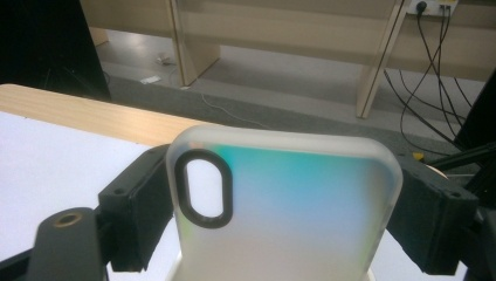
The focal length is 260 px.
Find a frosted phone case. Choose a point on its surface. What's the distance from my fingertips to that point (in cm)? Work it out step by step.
Where the fingertips would meet: at (268, 155), depth ≈ 11.2 cm
Frosted phone case: at (312, 184), depth ≈ 7.3 cm
Forward = object depth - fingertip depth = 7.3 - 11.2 = -3.9 cm
Right of the fingertips ≈ 1.0 cm
Down from the fingertips ≈ 0.6 cm
Distance = √(forward² + right² + down²) = √((-3.9)² + 1.0² + 0.6²) = 4.1 cm
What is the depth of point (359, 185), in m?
0.072
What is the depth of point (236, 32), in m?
1.458
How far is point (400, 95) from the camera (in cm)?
171.9
